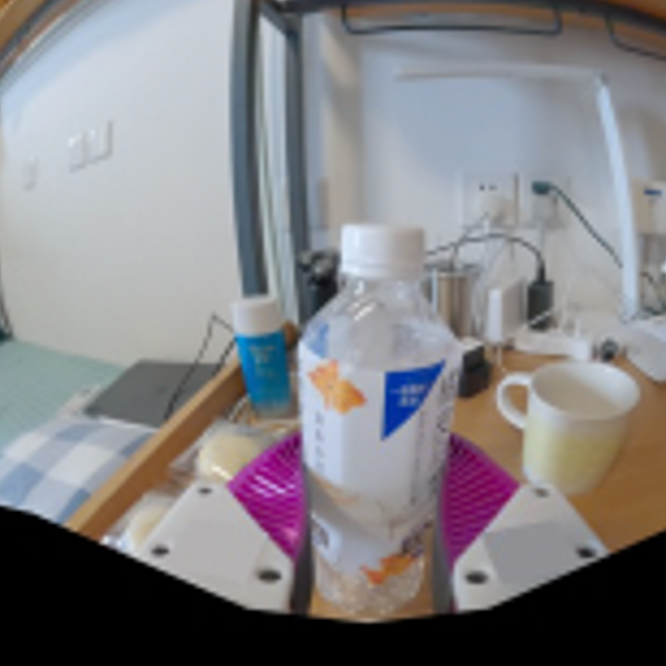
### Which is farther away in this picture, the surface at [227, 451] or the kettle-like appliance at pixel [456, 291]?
the kettle-like appliance at pixel [456, 291]

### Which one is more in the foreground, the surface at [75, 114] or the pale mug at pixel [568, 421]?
the pale mug at pixel [568, 421]

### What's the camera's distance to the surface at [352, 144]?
~525 mm

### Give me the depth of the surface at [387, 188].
~536 mm

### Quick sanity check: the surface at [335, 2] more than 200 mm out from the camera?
yep

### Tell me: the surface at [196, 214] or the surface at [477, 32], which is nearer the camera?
the surface at [477, 32]

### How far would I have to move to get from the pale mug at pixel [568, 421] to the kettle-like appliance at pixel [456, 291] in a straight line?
~245 mm

